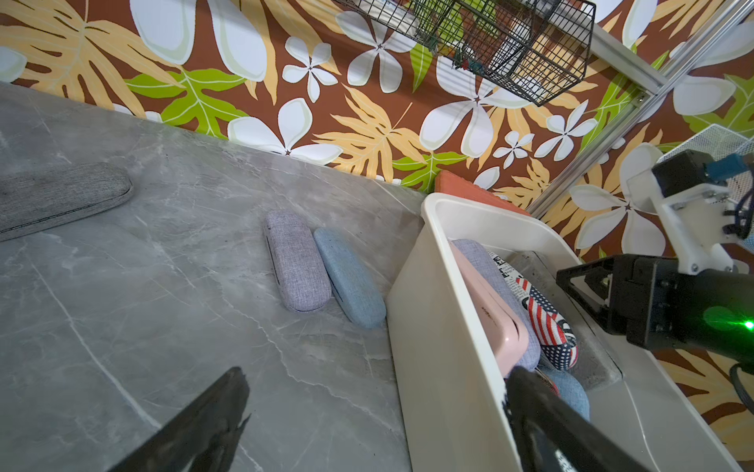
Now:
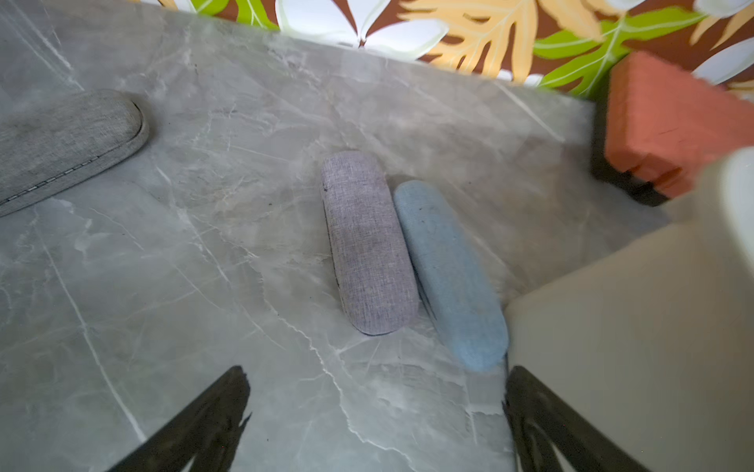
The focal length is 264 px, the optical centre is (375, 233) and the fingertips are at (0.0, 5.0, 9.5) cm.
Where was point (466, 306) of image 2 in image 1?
[359, 290]
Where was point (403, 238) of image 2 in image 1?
[320, 255]
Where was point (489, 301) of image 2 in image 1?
[372, 289]
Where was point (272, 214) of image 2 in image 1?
[228, 247]
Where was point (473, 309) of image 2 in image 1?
[363, 291]
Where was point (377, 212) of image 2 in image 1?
[303, 241]
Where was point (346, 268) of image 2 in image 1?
[285, 270]
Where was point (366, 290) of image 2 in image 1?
[298, 281]
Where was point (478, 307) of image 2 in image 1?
[366, 290]
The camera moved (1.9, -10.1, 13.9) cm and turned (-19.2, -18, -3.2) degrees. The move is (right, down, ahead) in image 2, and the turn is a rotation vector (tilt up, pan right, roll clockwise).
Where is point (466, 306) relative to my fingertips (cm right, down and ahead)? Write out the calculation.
Same point in image 1: (359, 290)
Lens distortion: small
Without the rotation = (359, 290) rotated by (19.2, 18, 3.2) degrees = (443, 202)
Parallax in y = 202 - 306 = -104 px
Pixels from centre = 202 - 233 = -31 px
Depth = (focal length × move down - pixels from centre × move ahead) / parallax = (264 × (-10.1) - (-31) × 13.9) / (-104) = (-2666.4 - (-430.9)) / (-104) = -2235.5 / (-104) = 21.5 cm
Right of the camera ≈ 7.4 cm
Down from the camera ≈ 5.6 cm
Offset = (right, down, depth) - fingertips = (7.4, 5.6, 21.5) - (0.0, 5.0, 9.5) = (7.4, 0.6, 12.0) cm
Between the fingers? no
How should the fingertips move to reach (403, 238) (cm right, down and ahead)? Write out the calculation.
Same point in image 1: (320, 255)
Lens distortion: small
Without the rotation = (320, 255) rotated by (19.2, 18, 3.2) degrees = (406, 164)
Parallax in y = 164 - 238 = -74 px
Pixels from centre = 164 - 233 = -69 px
Depth = (focal length × move down - pixels from centre × move ahead) / parallax = (264 × (-10.1) - (-69) × 13.9) / (-74) = (-2666.4 - (-959.1)) / (-74) = -1707.3 / (-74) = 23.1 cm
Right of the camera = (x - centre x) × depth / focal length = (403 - 375) × 23.1 / 264 = 2.5 cm
Down from the camera = (y - centre y) × depth / focal length = (238 - 233) × 23.1 / 264 = 0.4 cm
Offset = (right, down, depth) - fingertips = (2.5, 0.4, 23.1) - (0.0, 5.0, 9.5) = (2.5, -4.6, 13.6) cm
Between the fingers? no
